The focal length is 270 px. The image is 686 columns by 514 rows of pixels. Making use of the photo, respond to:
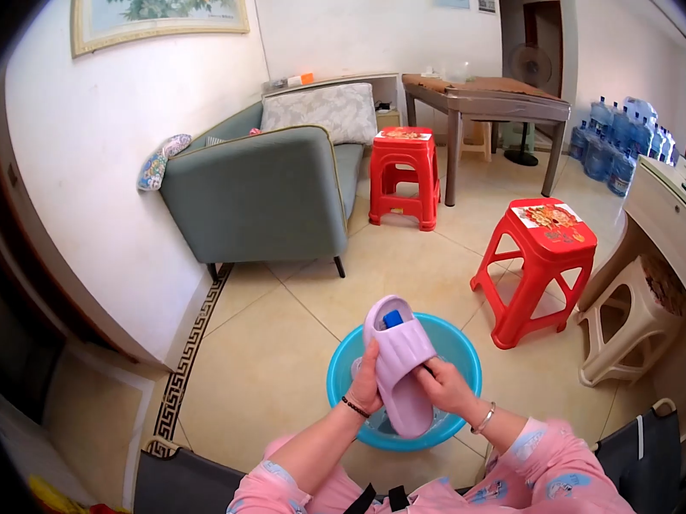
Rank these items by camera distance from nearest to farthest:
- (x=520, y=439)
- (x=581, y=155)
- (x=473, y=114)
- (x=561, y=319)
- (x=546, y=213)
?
1. (x=520, y=439)
2. (x=546, y=213)
3. (x=561, y=319)
4. (x=473, y=114)
5. (x=581, y=155)

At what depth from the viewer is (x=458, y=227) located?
1.467 meters

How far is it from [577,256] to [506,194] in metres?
1.393

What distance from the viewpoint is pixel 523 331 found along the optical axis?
784 mm

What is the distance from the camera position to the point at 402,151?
47.90 inches

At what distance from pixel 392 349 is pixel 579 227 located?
80.5 cm

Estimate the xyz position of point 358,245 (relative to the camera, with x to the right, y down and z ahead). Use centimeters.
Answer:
(8.6, -6.3, 143.3)

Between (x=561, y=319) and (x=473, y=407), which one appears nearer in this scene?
(x=473, y=407)

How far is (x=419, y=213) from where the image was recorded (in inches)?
52.49

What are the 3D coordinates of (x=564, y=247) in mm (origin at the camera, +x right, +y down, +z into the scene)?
(662, -31, 587)

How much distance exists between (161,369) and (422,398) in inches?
46.27

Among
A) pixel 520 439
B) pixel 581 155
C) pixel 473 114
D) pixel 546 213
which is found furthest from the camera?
pixel 581 155

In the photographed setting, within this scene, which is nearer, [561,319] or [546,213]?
[546,213]

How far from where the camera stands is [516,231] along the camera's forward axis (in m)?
0.702

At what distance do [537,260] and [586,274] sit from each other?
278mm

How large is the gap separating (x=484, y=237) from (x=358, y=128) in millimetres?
1039

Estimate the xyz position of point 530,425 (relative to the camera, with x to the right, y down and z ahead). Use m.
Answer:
(0.270, 0.251, 0.256)

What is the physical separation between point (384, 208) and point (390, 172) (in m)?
0.386

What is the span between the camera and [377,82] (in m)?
1.895

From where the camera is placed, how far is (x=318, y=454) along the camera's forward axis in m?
0.303

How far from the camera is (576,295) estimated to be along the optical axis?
0.718 metres

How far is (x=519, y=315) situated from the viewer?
74.6 cm
